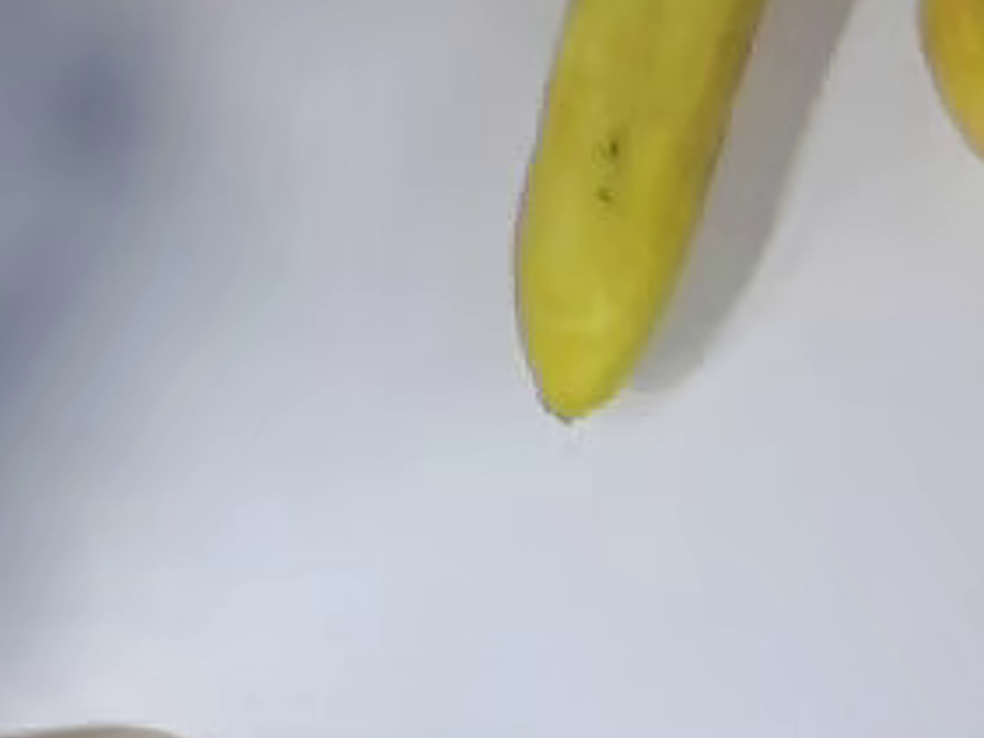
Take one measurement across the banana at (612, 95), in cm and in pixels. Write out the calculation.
Real span ≈ 3.2 cm
Opposite edges: (551, 74), (727, 135)
Span in the image = √((727 - 551)² + (135 - 74)²) = 186 px
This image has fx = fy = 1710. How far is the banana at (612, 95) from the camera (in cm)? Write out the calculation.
Depth = focal length · real span / span in the image = 1710 · 3.2 / 186 = 29.4 cm
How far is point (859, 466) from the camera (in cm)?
31.9
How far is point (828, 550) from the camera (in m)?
0.322
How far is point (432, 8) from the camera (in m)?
0.327
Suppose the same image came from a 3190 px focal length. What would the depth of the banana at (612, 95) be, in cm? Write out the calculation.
Depth = focal length · real span / span in the image = 3190 · 3.2 / 186 = 54.9 cm
